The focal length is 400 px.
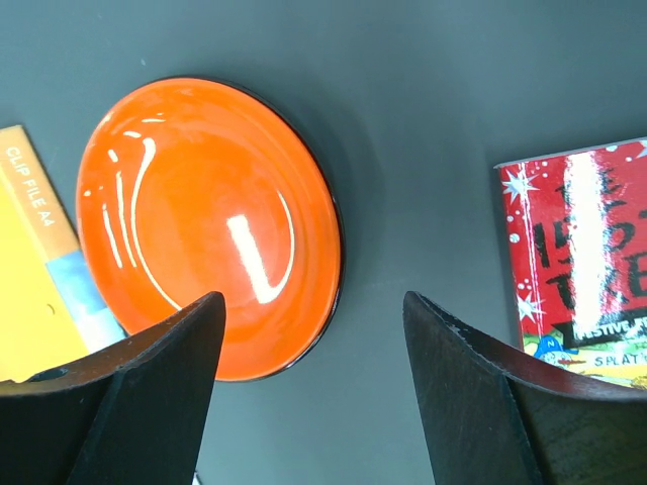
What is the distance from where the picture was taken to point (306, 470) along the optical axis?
0.238m

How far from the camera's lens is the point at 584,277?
0.145m

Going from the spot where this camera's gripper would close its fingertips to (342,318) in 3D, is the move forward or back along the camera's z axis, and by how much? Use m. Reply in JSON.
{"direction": "forward", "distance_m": 0.056}

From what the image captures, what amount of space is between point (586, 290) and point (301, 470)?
18.9cm

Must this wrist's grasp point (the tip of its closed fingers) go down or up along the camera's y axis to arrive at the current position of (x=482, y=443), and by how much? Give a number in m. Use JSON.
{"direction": "down", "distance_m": 0.019}

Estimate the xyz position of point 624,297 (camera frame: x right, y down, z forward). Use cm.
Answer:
(10.9, 1.9, 14.2)

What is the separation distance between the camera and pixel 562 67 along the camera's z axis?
5.79 inches

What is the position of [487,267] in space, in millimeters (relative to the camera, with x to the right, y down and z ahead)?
(72, 9, 174)

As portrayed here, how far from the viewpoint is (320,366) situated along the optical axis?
0.710 ft

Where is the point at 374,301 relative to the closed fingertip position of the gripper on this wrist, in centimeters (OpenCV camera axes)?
(2.9, 0.7, 4.7)

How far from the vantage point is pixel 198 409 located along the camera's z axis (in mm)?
115

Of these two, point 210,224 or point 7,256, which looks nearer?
point 210,224

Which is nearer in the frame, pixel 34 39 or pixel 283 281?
pixel 283 281

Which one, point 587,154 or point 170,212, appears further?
point 170,212

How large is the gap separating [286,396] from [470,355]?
0.540ft

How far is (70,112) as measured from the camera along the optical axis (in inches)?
9.11

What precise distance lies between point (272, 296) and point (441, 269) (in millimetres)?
83

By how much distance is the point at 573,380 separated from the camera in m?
0.072

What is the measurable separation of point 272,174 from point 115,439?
0.421 feet

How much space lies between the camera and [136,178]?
0.677 ft

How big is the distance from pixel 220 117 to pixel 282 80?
0.113 feet

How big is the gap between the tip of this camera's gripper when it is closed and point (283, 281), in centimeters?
4.8

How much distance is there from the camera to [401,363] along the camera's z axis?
19.9 centimetres

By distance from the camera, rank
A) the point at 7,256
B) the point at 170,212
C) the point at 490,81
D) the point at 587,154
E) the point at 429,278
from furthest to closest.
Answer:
the point at 7,256 → the point at 170,212 → the point at 429,278 → the point at 490,81 → the point at 587,154

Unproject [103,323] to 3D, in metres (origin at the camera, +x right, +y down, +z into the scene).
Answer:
(-0.143, 0.051, 0.256)

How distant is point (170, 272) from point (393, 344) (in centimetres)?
12.6

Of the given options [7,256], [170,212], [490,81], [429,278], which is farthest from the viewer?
[7,256]
